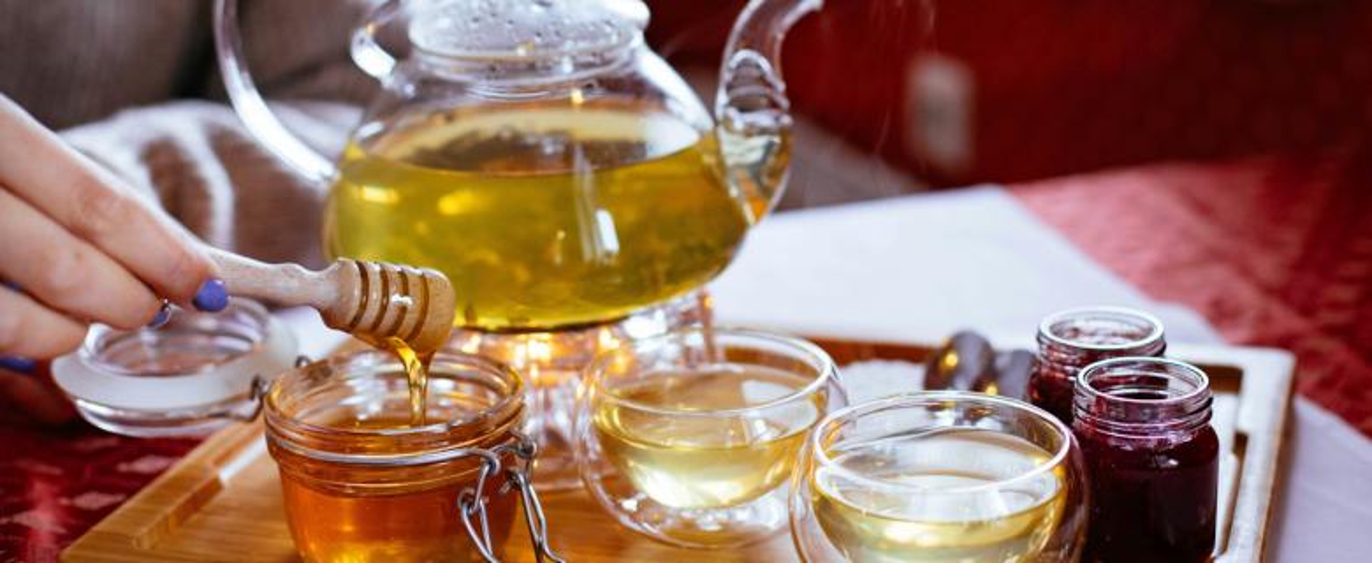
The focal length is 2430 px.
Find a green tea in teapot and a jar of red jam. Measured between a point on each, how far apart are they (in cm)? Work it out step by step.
Green tea in teapot: at (544, 206), depth ≈ 79.4 cm
Jar of red jam: at (1087, 349), depth ≈ 74.7 cm
Offset in the image plane ≈ 17.5 cm
Depth offset = 79.4 − 74.7 = 4.7 cm
Straight-line distance = √(offset in the image plane² + depth offset²) = √(17.5² + 4.7²) = 18.1 cm
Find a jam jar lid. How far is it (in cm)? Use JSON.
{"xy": [178, 370], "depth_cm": 85.6}
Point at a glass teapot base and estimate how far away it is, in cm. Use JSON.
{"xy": [567, 370], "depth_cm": 83.5}
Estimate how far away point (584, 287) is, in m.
0.799
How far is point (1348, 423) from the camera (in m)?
0.866
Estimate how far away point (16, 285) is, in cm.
70.8
